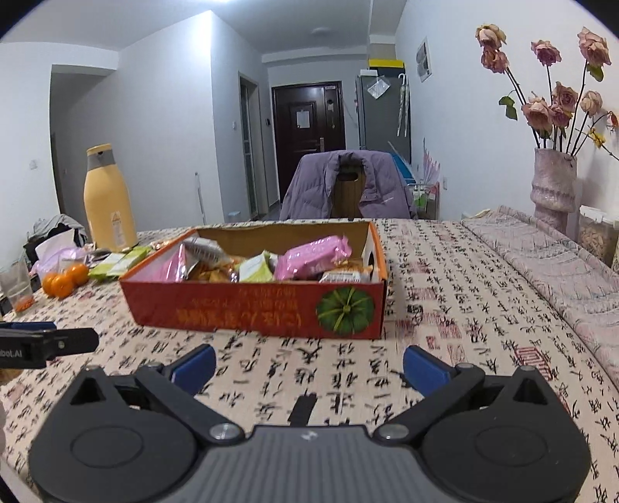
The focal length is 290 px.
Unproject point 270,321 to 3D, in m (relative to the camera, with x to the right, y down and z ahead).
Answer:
(-0.042, 0.044, 0.301)

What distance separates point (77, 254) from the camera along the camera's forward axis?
0.53 metres

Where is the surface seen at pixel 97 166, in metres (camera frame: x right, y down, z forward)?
(-0.563, -0.300, 0.563)

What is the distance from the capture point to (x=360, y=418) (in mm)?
206

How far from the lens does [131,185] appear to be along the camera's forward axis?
278.4cm

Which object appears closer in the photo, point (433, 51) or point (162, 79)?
point (433, 51)

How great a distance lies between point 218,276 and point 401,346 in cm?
24.1

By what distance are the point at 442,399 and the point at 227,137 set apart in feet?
10.91

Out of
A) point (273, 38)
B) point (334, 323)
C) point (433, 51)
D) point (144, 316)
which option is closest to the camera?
point (334, 323)

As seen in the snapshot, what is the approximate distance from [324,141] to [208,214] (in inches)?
101.17

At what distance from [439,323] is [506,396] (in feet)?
0.88

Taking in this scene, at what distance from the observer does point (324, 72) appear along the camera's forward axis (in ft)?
12.45

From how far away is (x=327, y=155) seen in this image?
1.24 metres

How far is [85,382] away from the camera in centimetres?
6.5

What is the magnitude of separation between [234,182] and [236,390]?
127.02 inches

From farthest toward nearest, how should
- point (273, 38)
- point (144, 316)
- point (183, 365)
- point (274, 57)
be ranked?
point (274, 57) → point (273, 38) → point (144, 316) → point (183, 365)

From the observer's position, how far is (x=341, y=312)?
283mm

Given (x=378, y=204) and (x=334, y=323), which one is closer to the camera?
(x=334, y=323)

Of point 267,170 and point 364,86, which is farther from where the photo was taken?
point 267,170

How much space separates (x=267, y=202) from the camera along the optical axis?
4303 millimetres

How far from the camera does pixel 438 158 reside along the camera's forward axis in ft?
6.02

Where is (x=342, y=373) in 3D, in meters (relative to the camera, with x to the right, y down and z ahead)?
(0.030, 0.087, 0.256)

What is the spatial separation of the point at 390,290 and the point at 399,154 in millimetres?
2891
